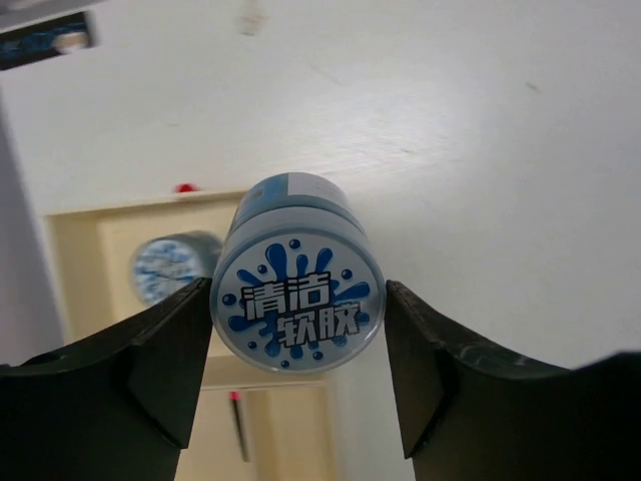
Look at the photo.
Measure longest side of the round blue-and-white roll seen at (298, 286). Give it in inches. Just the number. 3.4
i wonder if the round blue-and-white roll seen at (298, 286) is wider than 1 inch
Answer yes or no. Yes
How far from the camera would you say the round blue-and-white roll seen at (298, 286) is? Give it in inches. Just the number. 5.5
